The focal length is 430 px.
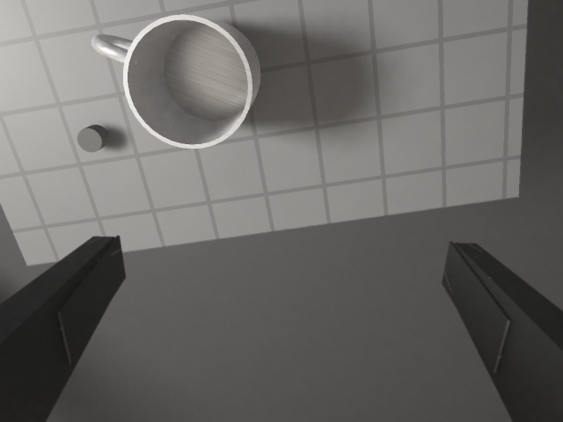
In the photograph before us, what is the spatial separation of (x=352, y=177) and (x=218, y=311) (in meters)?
1.260

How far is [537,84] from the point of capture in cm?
125.8

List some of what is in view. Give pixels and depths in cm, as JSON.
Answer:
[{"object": "cap", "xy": [92, 138], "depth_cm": 38.3}, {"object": "mug", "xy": [186, 78], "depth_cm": 37.5}]

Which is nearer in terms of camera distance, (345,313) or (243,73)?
(243,73)

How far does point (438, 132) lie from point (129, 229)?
12.27 inches

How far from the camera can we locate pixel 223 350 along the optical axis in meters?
1.635

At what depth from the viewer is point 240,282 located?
152.2 cm

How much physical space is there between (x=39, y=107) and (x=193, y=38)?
15.7cm

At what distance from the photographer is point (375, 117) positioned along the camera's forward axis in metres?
0.390

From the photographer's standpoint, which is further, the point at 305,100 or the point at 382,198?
the point at 382,198

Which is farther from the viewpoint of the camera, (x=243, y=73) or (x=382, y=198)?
(x=382, y=198)

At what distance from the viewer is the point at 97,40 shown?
0.977ft

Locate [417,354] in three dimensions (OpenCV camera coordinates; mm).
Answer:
(512, 542, 1630)

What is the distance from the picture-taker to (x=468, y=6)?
0.355m

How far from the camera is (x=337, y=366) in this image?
165.6 centimetres

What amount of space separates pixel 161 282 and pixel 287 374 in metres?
0.603

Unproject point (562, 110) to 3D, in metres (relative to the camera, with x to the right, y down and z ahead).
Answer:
(0.835, -0.299, 1.284)

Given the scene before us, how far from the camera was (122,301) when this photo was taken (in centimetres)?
155.8
